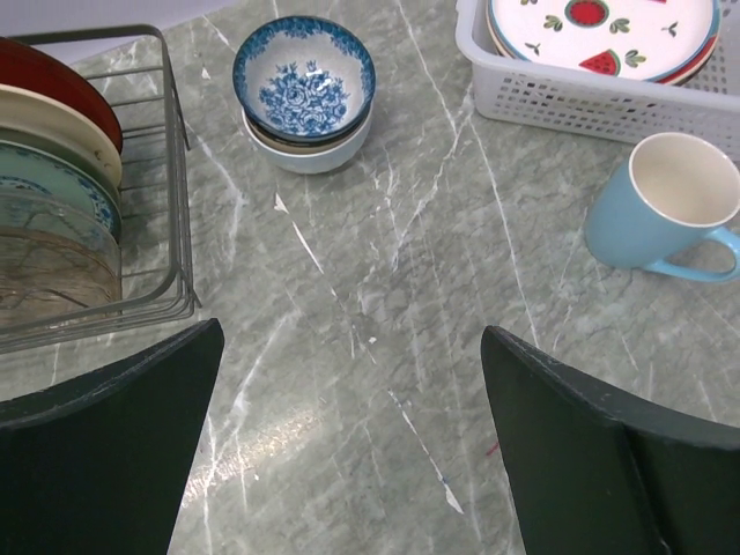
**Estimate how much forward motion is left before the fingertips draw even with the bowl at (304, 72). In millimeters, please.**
338

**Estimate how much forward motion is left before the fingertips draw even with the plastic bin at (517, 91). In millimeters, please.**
316

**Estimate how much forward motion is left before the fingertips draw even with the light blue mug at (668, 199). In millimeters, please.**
217

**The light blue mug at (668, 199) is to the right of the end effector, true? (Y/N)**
Y

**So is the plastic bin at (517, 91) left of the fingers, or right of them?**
right

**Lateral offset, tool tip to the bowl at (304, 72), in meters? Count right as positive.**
-0.059

